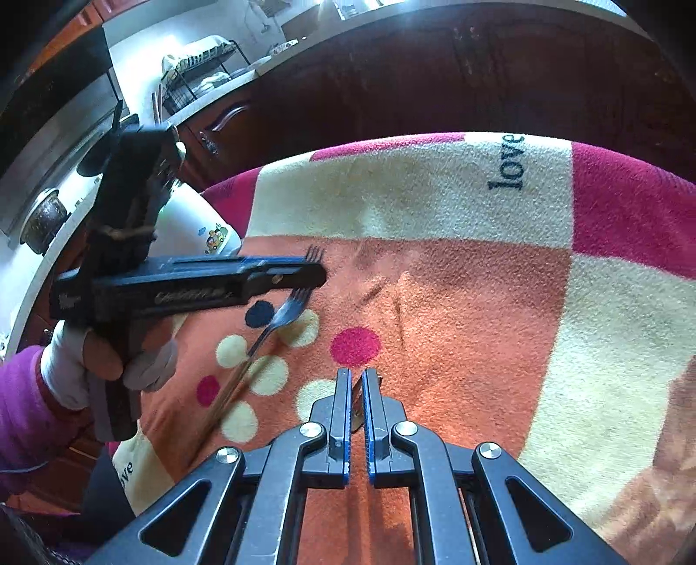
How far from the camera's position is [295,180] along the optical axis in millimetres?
267

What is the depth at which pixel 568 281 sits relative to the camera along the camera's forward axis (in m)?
0.12

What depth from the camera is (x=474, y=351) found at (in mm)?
134

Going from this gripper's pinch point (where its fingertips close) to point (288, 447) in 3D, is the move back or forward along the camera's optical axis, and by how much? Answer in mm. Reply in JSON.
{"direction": "back", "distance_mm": 58}

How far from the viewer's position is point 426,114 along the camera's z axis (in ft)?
2.24

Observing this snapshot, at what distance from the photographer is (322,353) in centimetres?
17.6

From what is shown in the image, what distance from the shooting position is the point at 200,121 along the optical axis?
26.35 inches

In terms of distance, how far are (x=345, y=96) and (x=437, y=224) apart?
0.91 metres

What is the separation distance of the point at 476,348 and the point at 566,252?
0.09 meters

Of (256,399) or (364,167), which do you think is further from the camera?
(364,167)

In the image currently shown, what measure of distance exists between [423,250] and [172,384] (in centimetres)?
26.7

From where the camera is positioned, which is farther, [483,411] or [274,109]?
[274,109]

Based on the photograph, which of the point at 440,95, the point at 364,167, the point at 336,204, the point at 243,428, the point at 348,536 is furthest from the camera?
the point at 440,95

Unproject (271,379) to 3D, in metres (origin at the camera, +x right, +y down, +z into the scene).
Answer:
(-0.056, 0.050, 0.180)

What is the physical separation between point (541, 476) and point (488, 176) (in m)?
0.18

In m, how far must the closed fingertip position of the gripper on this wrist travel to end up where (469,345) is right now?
0.07

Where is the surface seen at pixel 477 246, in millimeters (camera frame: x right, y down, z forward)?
(82, -41, 157)

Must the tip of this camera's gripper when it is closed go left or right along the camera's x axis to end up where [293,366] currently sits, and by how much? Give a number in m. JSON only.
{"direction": "left", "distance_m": 0.040}

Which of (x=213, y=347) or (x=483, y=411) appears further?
(x=213, y=347)

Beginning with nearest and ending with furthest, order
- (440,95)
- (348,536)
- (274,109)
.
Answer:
1. (348,536)
2. (440,95)
3. (274,109)

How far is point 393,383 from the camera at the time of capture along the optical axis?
14.5cm

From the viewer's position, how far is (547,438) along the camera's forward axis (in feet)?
0.30

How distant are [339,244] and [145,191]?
0.16m

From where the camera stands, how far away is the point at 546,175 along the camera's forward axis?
0.420ft

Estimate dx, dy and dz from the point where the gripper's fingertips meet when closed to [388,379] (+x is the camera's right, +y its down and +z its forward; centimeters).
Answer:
(2.0, 0.3, 1.8)

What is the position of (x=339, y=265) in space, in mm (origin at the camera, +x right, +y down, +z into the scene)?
(-9, -35, 216)

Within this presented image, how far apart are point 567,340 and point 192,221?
1.130 ft
